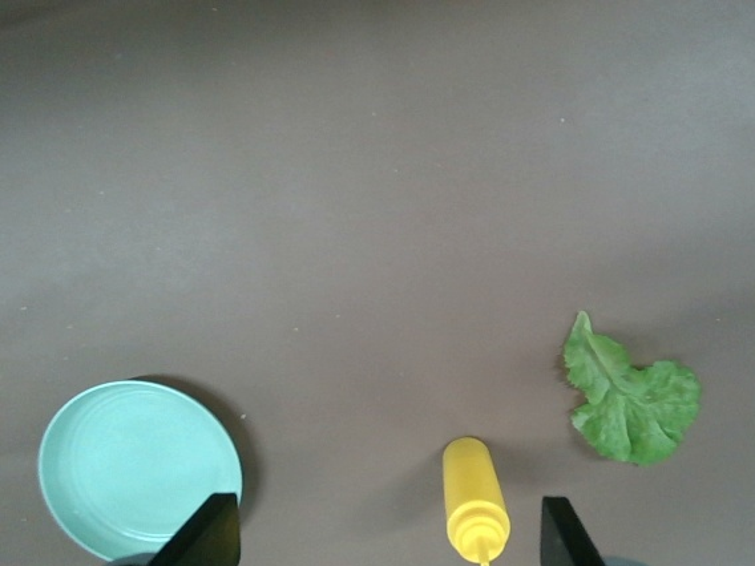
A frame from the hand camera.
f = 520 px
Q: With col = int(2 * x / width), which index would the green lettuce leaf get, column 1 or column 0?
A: column 1
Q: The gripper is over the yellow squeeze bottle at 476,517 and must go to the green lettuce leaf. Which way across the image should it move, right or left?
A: right
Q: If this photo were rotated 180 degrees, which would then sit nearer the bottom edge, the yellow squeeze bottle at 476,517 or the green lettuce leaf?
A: the green lettuce leaf
